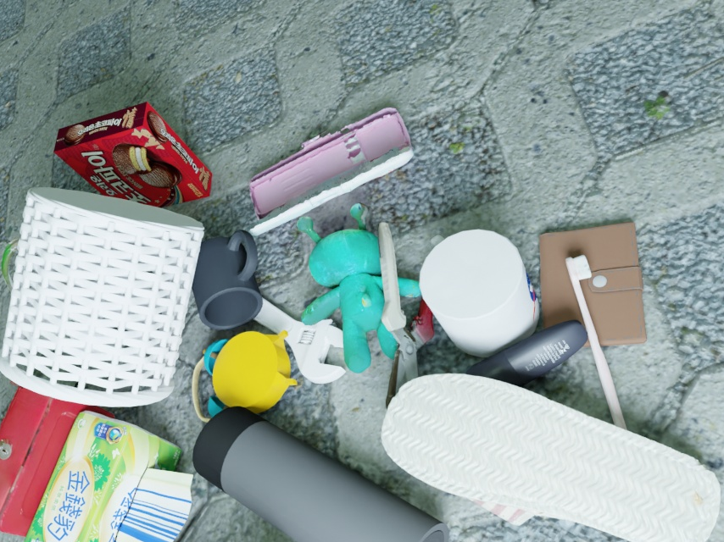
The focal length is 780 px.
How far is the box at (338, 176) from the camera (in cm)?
89.1
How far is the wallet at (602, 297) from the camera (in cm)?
72.1
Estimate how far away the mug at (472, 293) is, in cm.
73.5
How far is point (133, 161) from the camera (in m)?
0.970
